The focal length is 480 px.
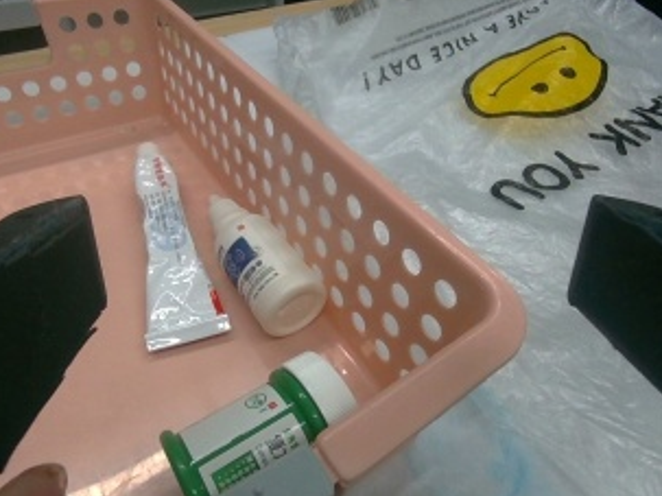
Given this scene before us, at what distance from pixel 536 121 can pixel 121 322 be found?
0.299 m

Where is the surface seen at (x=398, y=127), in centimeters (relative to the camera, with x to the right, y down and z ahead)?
(4.6, -8.3, 32.9)

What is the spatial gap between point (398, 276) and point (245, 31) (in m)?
0.374

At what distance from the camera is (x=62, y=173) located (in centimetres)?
27.2

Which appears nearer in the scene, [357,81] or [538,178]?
[538,178]

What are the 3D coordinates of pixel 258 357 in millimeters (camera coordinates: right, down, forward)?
(-30, 45, 196)

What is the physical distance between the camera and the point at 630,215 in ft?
0.244

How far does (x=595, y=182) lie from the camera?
29.6cm

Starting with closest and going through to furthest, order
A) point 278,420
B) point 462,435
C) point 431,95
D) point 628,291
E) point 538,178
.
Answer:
point 628,291 < point 278,420 < point 462,435 < point 538,178 < point 431,95

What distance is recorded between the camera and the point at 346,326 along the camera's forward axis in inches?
7.72

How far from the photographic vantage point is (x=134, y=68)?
292 mm

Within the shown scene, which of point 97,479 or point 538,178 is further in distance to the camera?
point 538,178

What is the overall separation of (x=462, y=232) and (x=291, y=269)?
0.114 m

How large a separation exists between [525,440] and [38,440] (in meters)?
0.180

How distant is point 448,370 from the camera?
10.6 cm

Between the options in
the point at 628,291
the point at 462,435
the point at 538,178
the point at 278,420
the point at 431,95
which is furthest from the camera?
the point at 431,95

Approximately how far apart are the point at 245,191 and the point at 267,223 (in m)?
0.036

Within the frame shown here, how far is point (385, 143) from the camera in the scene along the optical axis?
31.6cm

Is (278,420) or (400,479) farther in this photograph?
(400,479)

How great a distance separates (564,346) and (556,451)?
0.166ft

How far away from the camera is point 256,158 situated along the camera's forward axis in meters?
0.216

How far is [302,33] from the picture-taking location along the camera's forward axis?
43.3 centimetres

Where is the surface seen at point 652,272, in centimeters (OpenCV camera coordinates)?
(4.7, 0.3, 7.1)
